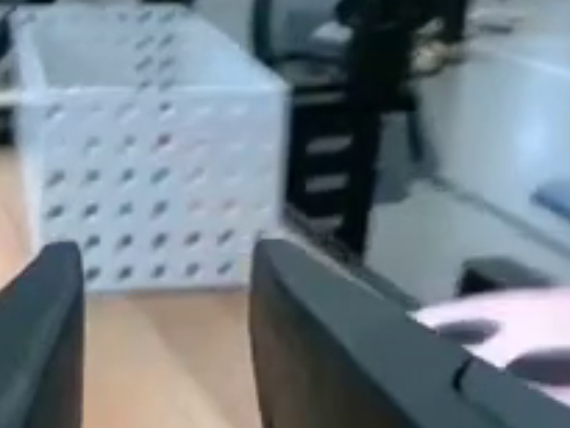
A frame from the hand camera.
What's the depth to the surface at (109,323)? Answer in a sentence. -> The z-distance from the camera to the surface at (109,323) is 49.9 cm.
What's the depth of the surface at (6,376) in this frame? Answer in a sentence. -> The surface at (6,376) is at a depth of 6.9 cm.
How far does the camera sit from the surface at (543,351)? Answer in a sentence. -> From the viewpoint of this photo, the surface at (543,351) is 19.1 cm away.
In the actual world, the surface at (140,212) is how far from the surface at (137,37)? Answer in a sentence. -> The surface at (137,37) lies at a distance from the surface at (140,212) of about 28.4 cm.
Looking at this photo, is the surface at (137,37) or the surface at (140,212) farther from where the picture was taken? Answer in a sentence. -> Given the surface at (137,37) and the surface at (140,212), the farther one from the lens is the surface at (137,37).
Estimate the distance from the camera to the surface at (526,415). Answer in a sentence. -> The surface at (526,415) has a depth from the camera of 7.1 cm.
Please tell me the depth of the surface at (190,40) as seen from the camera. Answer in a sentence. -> Relative to the camera, the surface at (190,40) sits at a depth of 73.0 cm.
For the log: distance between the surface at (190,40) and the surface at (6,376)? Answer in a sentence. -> Going straight from the surface at (190,40) to the surface at (6,376) covers 68.1 cm.
